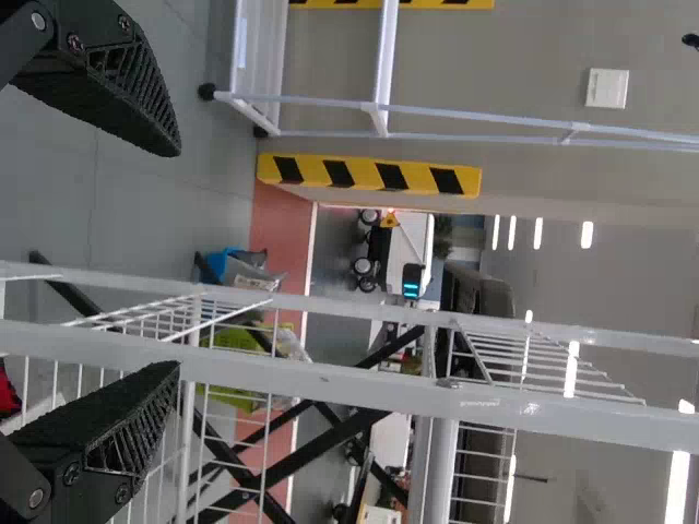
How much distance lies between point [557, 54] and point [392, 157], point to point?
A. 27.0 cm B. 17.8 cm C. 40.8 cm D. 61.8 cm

D

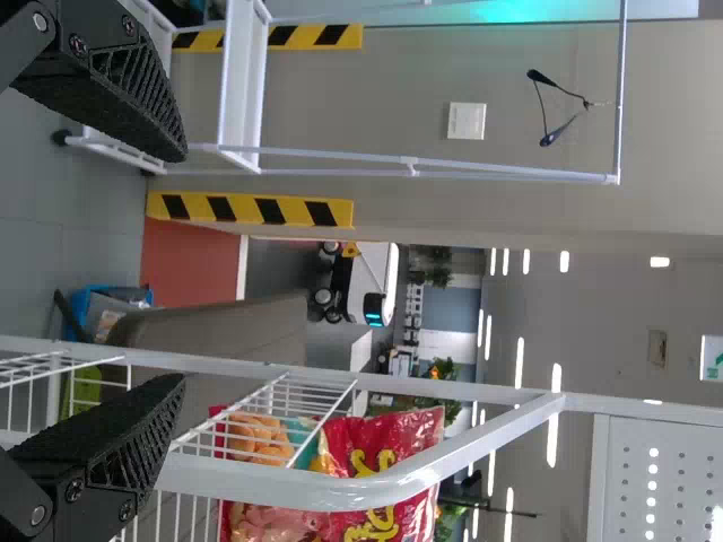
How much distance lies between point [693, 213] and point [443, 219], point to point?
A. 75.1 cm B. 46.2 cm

A

